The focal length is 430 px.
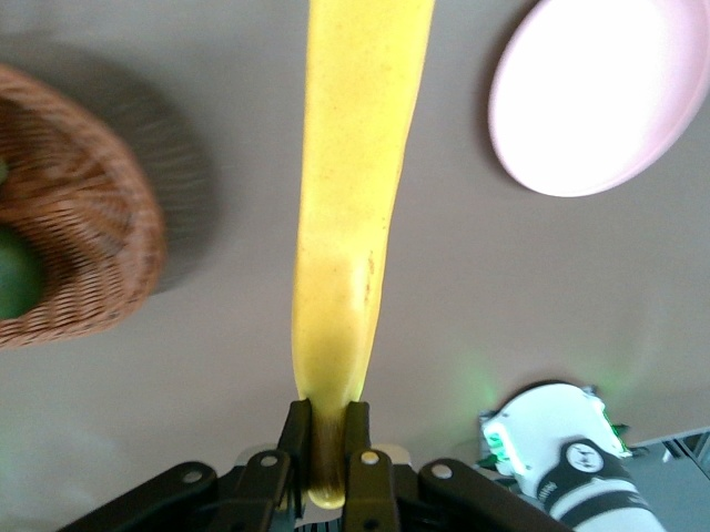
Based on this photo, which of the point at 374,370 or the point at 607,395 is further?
the point at 607,395

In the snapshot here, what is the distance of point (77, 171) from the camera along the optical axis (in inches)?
14.03

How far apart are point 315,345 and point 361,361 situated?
0.02 meters

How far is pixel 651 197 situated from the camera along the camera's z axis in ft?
1.55

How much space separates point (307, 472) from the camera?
14.2 cm

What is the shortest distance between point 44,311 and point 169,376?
0.17m

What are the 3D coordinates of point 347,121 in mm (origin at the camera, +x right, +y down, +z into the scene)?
(-3, -44, 129)

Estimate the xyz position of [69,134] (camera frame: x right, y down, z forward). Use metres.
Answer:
(-0.229, -0.106, 0.337)

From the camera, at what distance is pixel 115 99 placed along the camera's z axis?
1.143ft

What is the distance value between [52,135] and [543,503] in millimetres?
658

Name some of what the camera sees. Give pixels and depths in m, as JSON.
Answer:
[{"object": "pink plate", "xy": [600, 100], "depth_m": 0.394}]

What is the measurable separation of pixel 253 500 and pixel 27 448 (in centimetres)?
66.1

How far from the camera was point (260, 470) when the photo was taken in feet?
0.37

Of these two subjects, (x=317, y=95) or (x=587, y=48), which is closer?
(x=317, y=95)

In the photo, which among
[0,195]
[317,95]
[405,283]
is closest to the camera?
[317,95]

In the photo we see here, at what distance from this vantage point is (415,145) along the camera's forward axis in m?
0.41

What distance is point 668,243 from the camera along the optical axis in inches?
20.21

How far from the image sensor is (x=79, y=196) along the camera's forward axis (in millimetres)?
370
